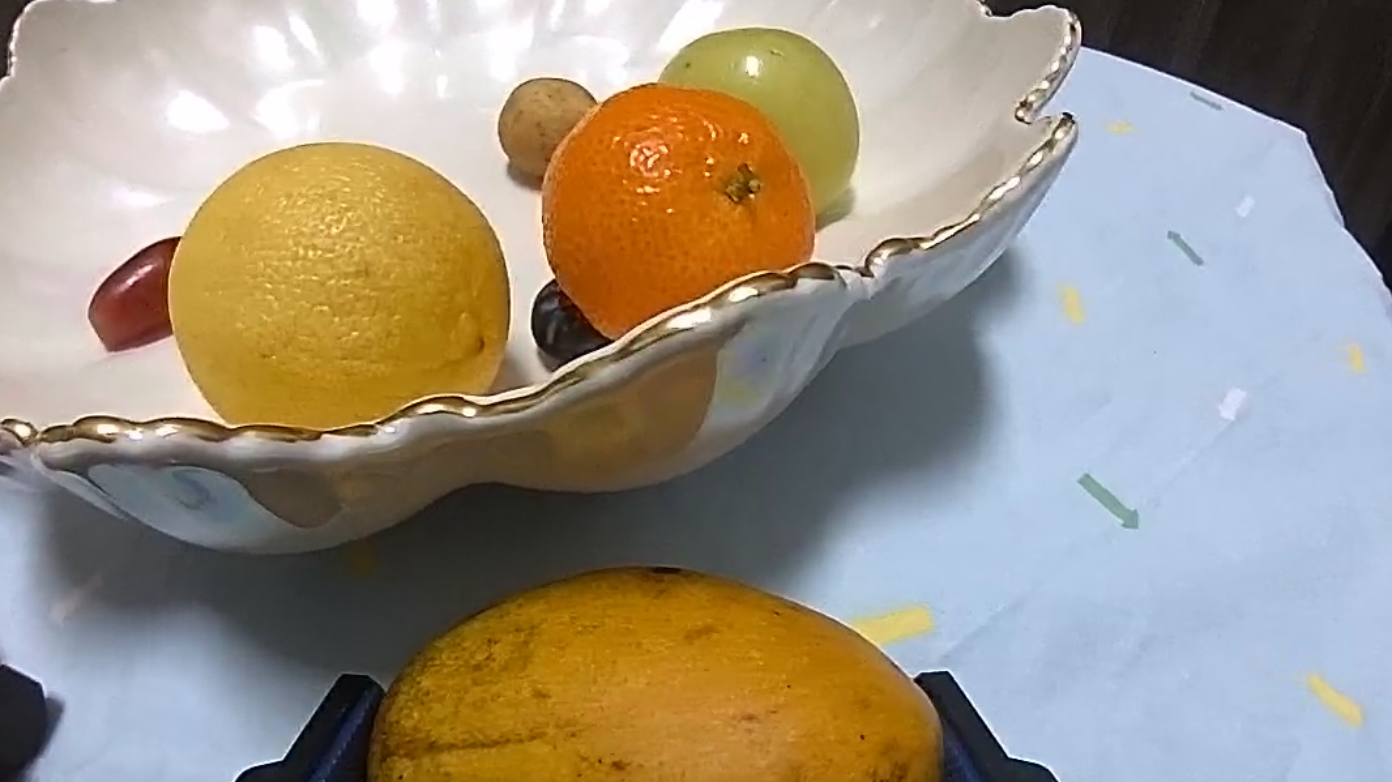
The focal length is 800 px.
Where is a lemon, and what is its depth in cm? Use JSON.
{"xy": [337, 283], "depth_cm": 10.2}
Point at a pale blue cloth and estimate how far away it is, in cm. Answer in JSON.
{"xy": [1186, 337], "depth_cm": 17.0}
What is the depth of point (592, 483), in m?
0.106
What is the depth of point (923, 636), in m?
0.125
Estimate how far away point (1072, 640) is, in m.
0.124
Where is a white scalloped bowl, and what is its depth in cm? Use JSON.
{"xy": [387, 12], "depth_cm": 23.9}
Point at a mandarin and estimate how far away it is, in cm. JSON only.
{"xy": [678, 189], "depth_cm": 11.7}
